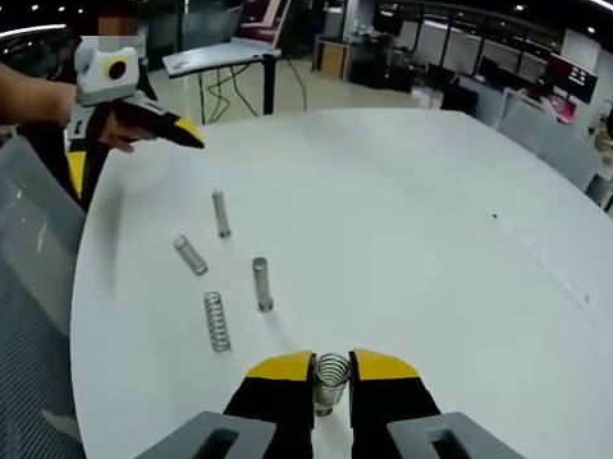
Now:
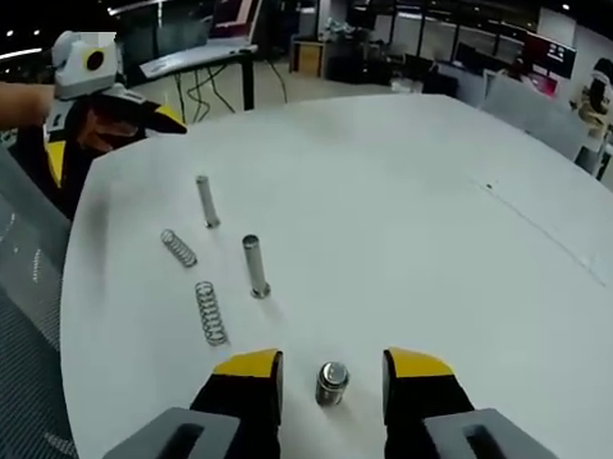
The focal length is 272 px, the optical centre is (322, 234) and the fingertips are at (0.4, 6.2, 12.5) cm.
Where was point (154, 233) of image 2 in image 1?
[167, 237]
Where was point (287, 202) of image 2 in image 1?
[297, 219]
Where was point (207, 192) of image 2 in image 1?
[222, 206]
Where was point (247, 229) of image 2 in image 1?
[257, 244]
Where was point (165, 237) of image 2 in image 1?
[178, 242]
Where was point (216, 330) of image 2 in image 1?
[222, 338]
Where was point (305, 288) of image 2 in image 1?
[306, 305]
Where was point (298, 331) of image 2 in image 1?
[298, 343]
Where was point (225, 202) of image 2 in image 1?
[238, 213]
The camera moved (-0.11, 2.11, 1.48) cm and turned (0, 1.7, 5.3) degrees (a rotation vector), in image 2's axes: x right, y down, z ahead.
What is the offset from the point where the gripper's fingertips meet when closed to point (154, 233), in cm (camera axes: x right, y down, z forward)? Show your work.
Match in image 1: (167, 237)
Lens distortion: too large to triangulate
Depth: about 25.8 cm
Right of the camera: about -18.6 cm
Down from the camera: about -0.1 cm
Offset = (right, down, depth) - fingertips = (-18.6, -0.1, 25.8) - (0.4, 6.2, 12.5) = (-19.0, -6.3, 13.3) cm
Between the fingers? no
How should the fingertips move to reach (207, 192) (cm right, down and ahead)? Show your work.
Match in image 1: (222, 206)
Lens distortion: small
Without the rotation = (222, 206) rotated by (0, -1.7, -5.3) degrees = (211, 216)
Parallax in y = 216 - 192 = 24 px
Pixels from centre = 216 - 234 = -18 px
Depth = (focal length * move down - pixels from centre * move ahead) / parallax = (272 * 2.11 - (-18) * 1.48) / 24 = (573.92 - (-26.64)) / 24 = 600.56 / 24 = 25.0 cm
Right of the camera: about -11.4 cm
Down from the camera: about -4.2 cm
Offset = (right, down, depth) - fingertips = (-11.4, -4.2, 25.0) - (0.4, 6.2, 12.5) = (-11.8, -10.4, 12.5) cm
Between the fingers? no
